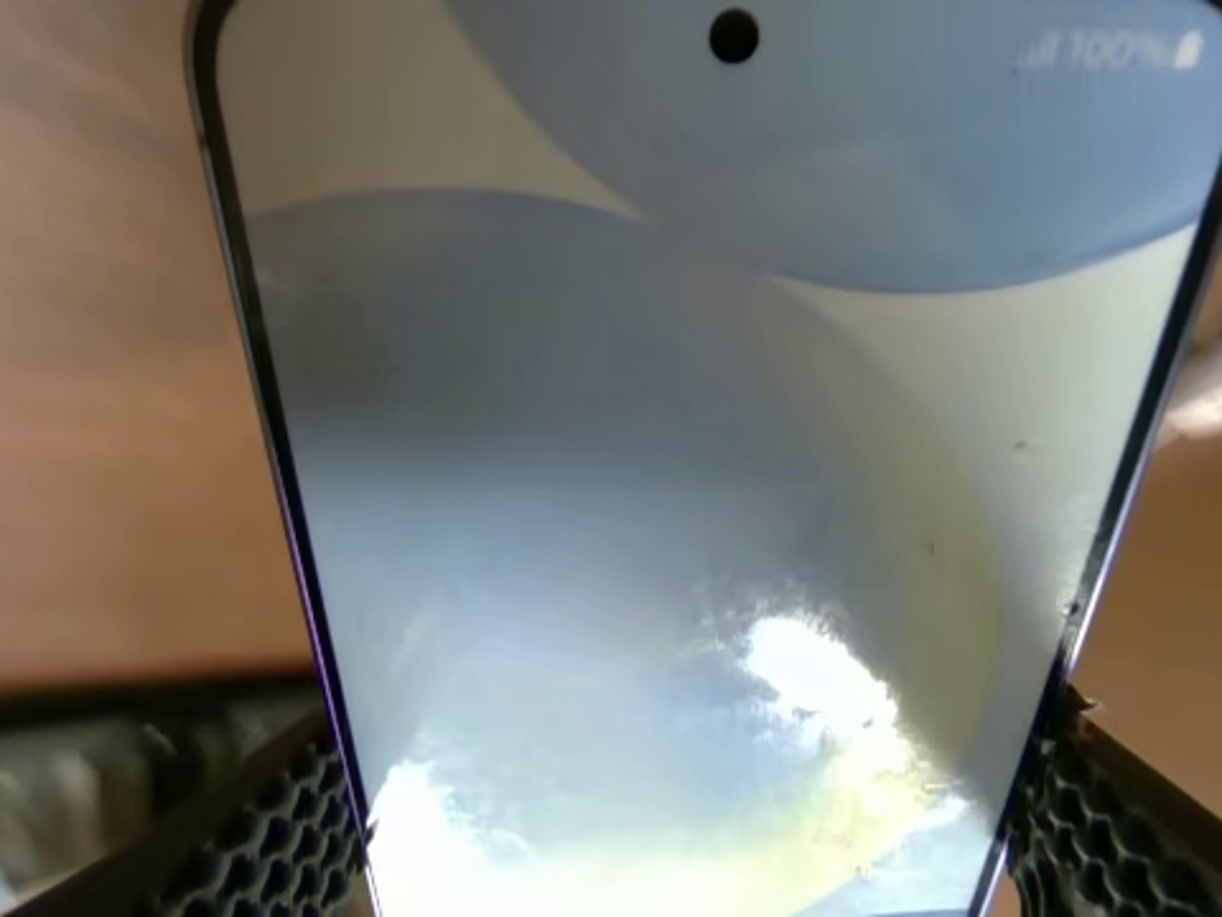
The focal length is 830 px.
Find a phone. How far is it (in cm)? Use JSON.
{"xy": [719, 278], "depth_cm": 6.4}
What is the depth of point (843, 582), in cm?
7.6
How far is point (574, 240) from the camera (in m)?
0.063
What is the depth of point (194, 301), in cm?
15.7
